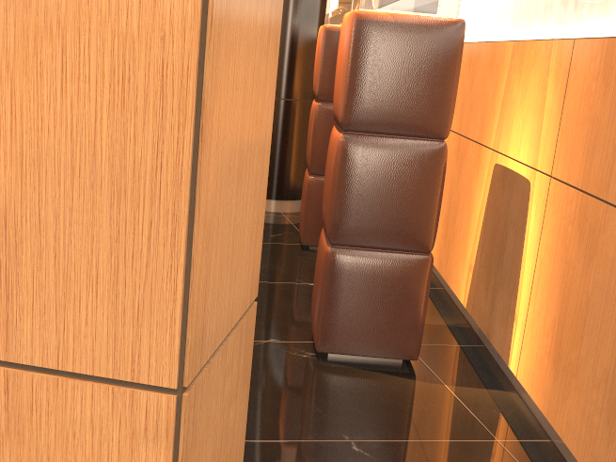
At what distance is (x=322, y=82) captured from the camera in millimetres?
5485

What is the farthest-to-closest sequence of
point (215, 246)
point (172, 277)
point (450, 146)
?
point (450, 146)
point (215, 246)
point (172, 277)

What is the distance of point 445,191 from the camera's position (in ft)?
16.7

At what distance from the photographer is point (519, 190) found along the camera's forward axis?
3.65m

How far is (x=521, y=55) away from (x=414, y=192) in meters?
0.85

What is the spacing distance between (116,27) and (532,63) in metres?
3.05

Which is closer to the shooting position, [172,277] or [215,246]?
[172,277]

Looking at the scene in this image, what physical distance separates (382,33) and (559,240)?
1.07 metres

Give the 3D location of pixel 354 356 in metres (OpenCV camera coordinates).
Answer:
(0.21, 0.56, 3.76)

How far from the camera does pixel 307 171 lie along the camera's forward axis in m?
5.90

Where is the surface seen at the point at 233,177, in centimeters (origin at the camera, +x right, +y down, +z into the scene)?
(-9, -7, 104)

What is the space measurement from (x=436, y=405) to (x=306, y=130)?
3.96 m

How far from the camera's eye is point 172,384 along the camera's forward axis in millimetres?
924

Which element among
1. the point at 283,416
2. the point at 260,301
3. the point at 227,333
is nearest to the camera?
the point at 227,333

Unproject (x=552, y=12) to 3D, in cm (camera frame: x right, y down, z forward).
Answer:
(98, -88, 346)

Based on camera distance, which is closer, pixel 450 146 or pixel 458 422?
pixel 458 422

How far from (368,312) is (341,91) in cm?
95

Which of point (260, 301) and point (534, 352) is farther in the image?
point (260, 301)

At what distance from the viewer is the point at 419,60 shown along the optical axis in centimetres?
342

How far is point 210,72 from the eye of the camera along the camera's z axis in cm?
87

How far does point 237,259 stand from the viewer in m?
1.12

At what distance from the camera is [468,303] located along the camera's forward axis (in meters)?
4.30

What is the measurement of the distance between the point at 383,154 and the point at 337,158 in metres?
0.19
